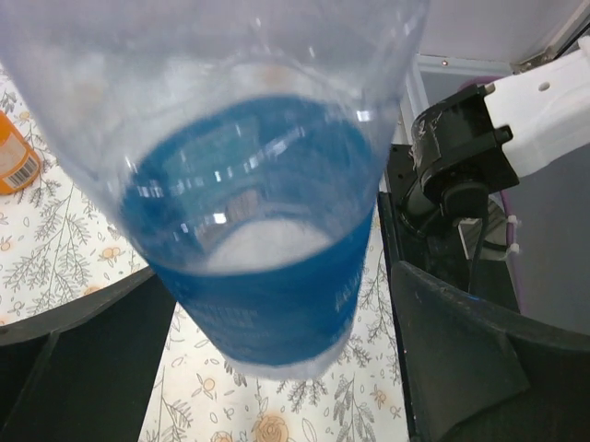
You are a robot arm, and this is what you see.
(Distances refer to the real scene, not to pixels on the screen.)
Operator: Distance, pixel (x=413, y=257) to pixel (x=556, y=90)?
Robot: 189 mm
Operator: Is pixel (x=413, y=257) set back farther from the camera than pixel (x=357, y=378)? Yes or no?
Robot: yes
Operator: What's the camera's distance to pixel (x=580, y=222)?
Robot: 419 mm
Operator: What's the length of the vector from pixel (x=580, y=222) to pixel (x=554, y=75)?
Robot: 253 mm
